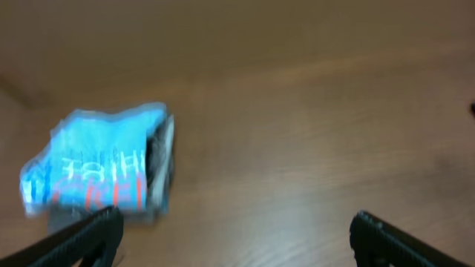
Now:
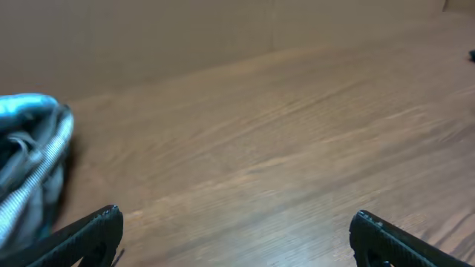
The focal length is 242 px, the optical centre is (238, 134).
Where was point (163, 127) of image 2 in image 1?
[225, 128]
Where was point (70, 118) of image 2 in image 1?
[172, 123]
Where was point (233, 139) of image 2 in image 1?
[270, 149]
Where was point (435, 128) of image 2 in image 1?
[402, 170]
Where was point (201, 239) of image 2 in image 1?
[245, 212]
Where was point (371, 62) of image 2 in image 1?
[390, 93]
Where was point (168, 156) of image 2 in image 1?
[228, 154]
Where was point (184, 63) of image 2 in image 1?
[241, 66]
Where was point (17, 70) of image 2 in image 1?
[127, 67]
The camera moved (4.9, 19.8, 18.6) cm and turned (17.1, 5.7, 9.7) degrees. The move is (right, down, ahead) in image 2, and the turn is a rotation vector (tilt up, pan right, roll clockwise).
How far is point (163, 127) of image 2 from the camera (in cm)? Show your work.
Match in image 1: (225, 128)
Lens distortion: small
Corrected for the turn = (225, 128) rotated by (-17.1, -5.7, -9.7) degrees = (205, 207)
Disparity in y = 207 - 127 = 80 px
Pixels from centre = 207 - 134 = 73 px
Depth = (focal length · move down - pixels from centre · move ahead) / disparity = (242 · 19.8 - 73 · 18.6) / 80 = (4791.6 - 1357.8) / 80 = 3433.8 / 80 = 42.9 cm
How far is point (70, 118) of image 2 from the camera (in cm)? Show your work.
Match in image 1: (172, 123)
Lens distortion: small
Corrected for the turn = (172, 123) rotated by (-17.1, -5.7, -9.7) degrees = (147, 212)
Disparity in y = 212 - 118 = 94 px
Pixels from centre = 212 - 134 = 78 px
Depth = (focal length · move down - pixels from centre · move ahead) / disparity = (242 · 19.8 - 78 · 18.6) / 94 = (4791.6 - 1450.8) / 94 = 3340.8 / 94 = 35.5 cm
